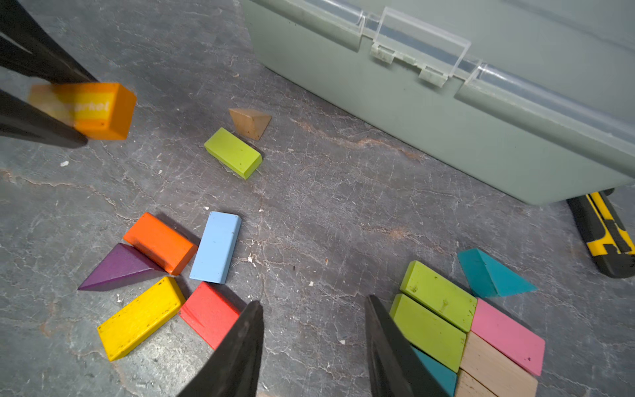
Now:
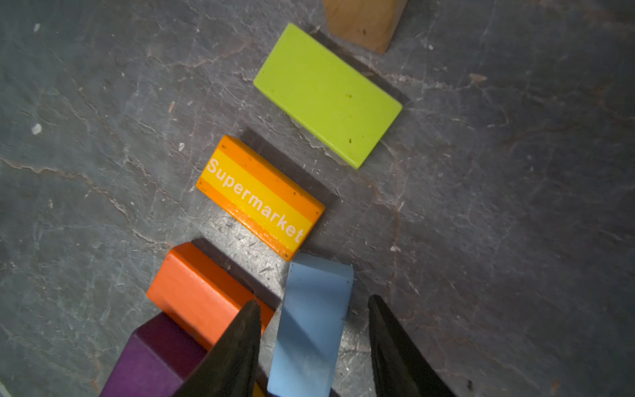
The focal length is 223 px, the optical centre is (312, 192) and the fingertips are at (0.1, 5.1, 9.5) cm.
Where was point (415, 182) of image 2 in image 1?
[269, 183]
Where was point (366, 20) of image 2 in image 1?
[247, 128]
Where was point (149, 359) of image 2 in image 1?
[126, 257]
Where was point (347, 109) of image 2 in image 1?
[240, 154]
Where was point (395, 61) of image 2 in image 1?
[262, 143]
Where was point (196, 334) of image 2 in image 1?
[151, 254]
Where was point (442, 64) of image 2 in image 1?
[278, 145]
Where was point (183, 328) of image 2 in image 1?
[143, 252]
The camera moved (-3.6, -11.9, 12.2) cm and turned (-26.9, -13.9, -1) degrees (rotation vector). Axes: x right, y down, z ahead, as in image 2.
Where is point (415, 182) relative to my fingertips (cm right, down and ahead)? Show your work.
Same point in image 1: (269, 183)
Lens distortion: small
Corrected for the turn = (269, 183) rotated by (26.9, 13.9, 1) degrees = (324, 68)
Shift in y = 68 - 182 = -114 px
Pixels from centre = 68 - 192 = -124 px
Depth = (focal length × move down - pixels from centre × move ahead) / shift = (223 × (-11.9) - (-124) × 12.2) / (-114) = (-2653.7 - (-1512.8)) / (-114) = -1140.9 / (-114) = 10.0 cm
Right of the camera = (x - centre x) × depth / focal length = (415 - 312) × 10.0 / 223 = 4.6 cm
Down from the camera = (y - centre y) × depth / focal length = (182 - 192) × 10.0 / 223 = -0.4 cm
From the fingertips = (right, down, depth) - fingertips = (4.6, -0.4, 10.0) - (0.1, 5.1, 9.5) = (4.5, -5.5, 0.5) cm
Is that point where the fingertips would close? no
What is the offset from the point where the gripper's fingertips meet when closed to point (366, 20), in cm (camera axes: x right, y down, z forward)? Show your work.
Same point in image 1: (247, 128)
Lens distortion: small
Corrected for the turn = (247, 128) rotated by (26.9, 13.9, 1) degrees = (296, -9)
Shift in x = 296 - 366 = -70 px
Pixels from centre = 296 - 312 = -16 px
Depth = (focal length × move right - pixels from centre × move ahead) / shift = (223 × (-3.6) - (-16) × 12.2) / (-70) = (-802.8 - (-195.2)) / (-70) = -607.6 / (-70) = 8.7 cm
Right of the camera ≈ 2.1 cm
Down from the camera ≈ -6.2 cm
From the fingertips = (right, down, depth) - fingertips = (2.1, -6.2, 8.7) - (0.1, 5.1, 9.5) = (2.0, -11.3, -0.8) cm
Is that point where the fingertips would close? no
